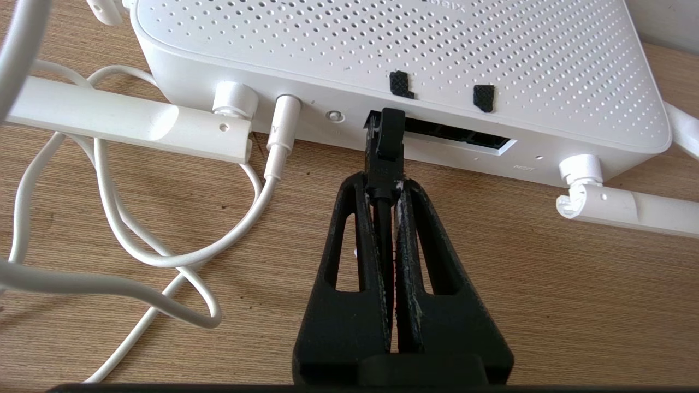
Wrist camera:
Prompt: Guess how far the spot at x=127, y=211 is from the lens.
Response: ~11.7 cm

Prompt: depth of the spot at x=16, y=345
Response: ~10.2 cm

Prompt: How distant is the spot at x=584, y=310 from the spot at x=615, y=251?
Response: ~3.3 cm

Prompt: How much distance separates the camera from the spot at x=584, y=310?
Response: ~14.0 cm

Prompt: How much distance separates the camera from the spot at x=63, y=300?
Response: ~10.7 cm

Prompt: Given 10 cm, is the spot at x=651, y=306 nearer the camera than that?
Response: No

